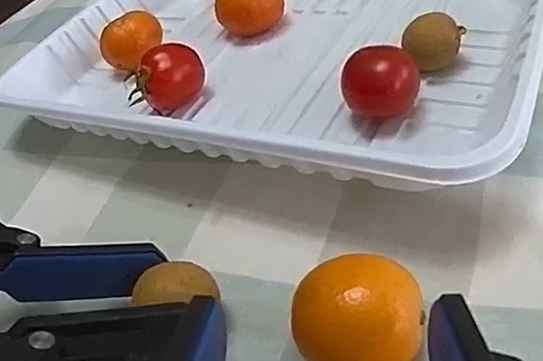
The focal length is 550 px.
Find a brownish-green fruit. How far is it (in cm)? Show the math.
Location: (430, 39)
Edges: (412, 20), (454, 61)
Apparent span = √((454 − 412)² + (61 − 20)²) = 59 px
Physical span ≈ 2.5 cm
Depth = focal length × physical span / apparent span = 550 × 2.5 / 59 = 23.3 cm
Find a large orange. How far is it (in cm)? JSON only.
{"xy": [360, 306], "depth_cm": 13.2}
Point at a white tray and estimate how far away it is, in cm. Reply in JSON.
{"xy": [270, 103], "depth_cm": 25.5}
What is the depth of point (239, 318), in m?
0.174
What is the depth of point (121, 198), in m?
0.232
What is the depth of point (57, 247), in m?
0.161
